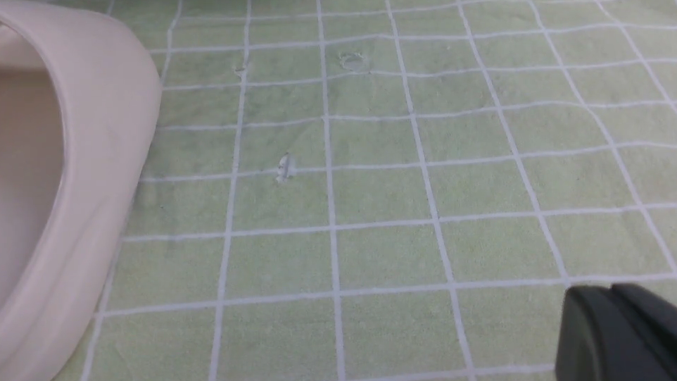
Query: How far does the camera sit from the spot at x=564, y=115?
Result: Approx. 34.5 cm.
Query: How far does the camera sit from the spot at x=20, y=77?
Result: Approx. 35.8 cm.
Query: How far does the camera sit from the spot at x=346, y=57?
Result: Approx. 39.5 cm.
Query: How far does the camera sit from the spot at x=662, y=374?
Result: Approx. 8.5 cm.
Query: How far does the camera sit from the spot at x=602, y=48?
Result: Approx. 39.1 cm.
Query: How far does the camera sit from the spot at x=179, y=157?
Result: Approx. 33.5 cm.
